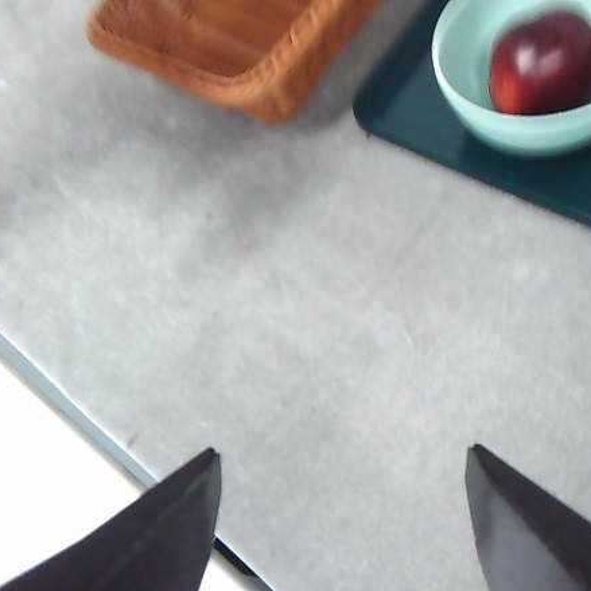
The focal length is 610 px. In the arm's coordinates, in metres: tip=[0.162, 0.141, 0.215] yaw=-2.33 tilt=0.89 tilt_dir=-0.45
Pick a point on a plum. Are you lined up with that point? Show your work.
Plum: pixel (545, 62)
Where the gripper would land if lowered vertically: (484, 559)
Error right in the image ≈ 0.063 m
Error up in the image ≈ 0.233 m
Image right, in the arm's axes = (cos(yaw), sin(yaw)) = (cos(-2.33), sin(-2.33)) = (-0.688, -0.725)
Image up, in the arm's axes = (-sin(yaw), cos(yaw)) = (0.725, -0.688)
Move = error right · image right + error up · image up = 0.063 · (-0.688, -0.725) + 0.233 · (0.725, -0.688) = (0.126, -0.206) m
Target = tip + move = (0.162, 0.141) + (0.126, -0.206) = (0.288, -0.065) m
Distance to move = √(0.126² + (-0.206)²) = 0.241 m
Lined up (within 0.02 m)? 0.241 ≥ 0.02, so no
